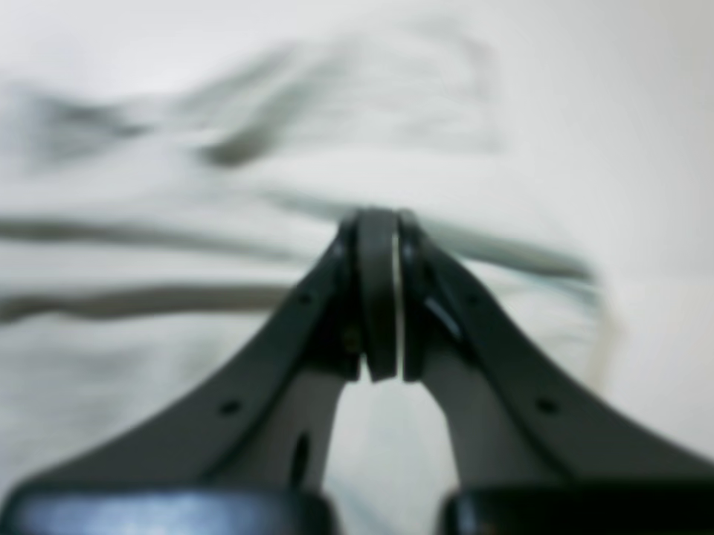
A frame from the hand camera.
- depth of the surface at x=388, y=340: 9.5 cm
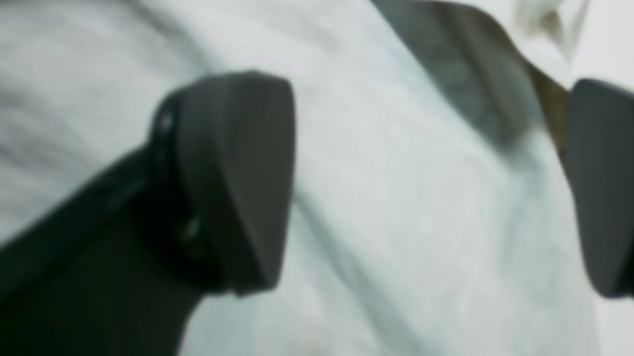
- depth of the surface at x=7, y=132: 18.6 cm
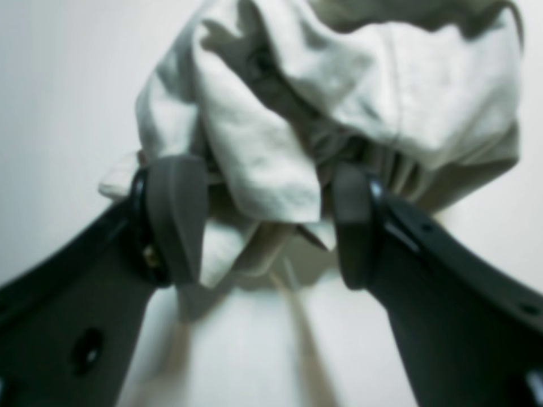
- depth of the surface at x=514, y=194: 17.2 cm
